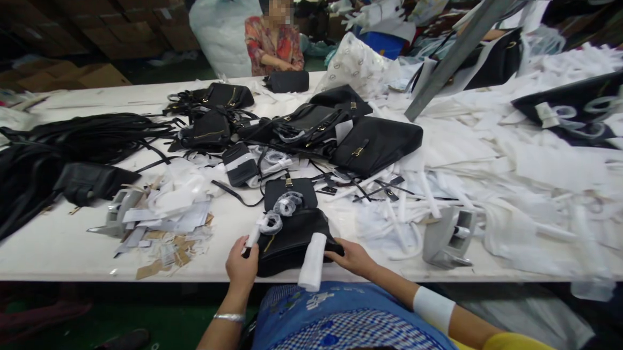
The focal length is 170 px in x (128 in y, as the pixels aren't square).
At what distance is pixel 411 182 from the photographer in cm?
65.0

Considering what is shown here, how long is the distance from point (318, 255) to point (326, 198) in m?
0.337

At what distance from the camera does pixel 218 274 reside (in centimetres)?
46.9

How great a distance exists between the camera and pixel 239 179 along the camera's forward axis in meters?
0.635

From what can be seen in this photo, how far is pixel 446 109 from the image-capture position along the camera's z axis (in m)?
0.902

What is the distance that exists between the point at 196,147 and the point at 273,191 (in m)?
0.517

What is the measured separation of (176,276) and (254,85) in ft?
4.701

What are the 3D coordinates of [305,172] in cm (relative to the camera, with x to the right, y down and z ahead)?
(-2.7, -1.4, 73.7)

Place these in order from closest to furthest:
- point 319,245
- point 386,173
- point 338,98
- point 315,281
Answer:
point 315,281 → point 319,245 → point 386,173 → point 338,98

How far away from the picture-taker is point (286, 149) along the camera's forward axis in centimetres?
70.0

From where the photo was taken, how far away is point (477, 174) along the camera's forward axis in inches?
25.69

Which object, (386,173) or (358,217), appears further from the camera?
(386,173)

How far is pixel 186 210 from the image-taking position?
1.833 feet

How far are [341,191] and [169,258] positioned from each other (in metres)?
0.665

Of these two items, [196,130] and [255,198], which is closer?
[255,198]

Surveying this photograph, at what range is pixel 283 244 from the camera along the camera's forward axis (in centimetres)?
40.8

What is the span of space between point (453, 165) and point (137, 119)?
5.196 feet

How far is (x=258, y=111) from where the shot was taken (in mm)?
978

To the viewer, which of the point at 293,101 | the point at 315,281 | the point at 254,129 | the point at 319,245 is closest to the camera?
the point at 315,281

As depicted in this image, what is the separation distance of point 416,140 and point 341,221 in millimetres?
454

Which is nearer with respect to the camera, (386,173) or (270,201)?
(270,201)

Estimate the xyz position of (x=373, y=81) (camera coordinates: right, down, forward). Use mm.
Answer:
(316, -643, 942)

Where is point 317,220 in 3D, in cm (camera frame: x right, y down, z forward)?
(1.7, 17.5, 48.3)
